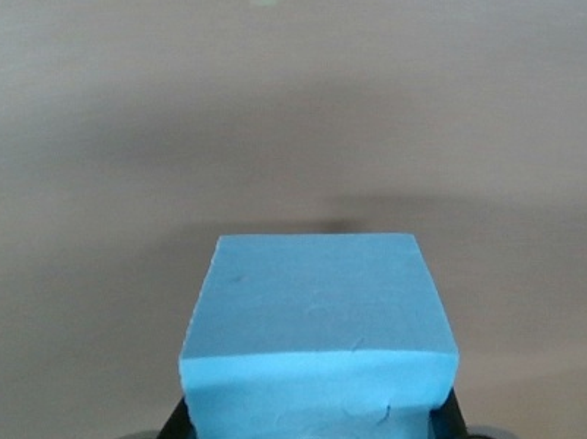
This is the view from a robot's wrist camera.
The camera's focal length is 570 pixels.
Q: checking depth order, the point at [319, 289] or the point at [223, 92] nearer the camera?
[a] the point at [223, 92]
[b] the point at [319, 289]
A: b
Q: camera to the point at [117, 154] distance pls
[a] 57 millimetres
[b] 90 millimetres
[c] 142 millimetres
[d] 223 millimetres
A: d
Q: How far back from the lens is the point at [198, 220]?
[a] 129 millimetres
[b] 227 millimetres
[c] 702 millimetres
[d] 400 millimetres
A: b
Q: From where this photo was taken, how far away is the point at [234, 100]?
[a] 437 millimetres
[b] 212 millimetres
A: b
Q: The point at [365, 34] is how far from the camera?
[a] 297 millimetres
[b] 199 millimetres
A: b
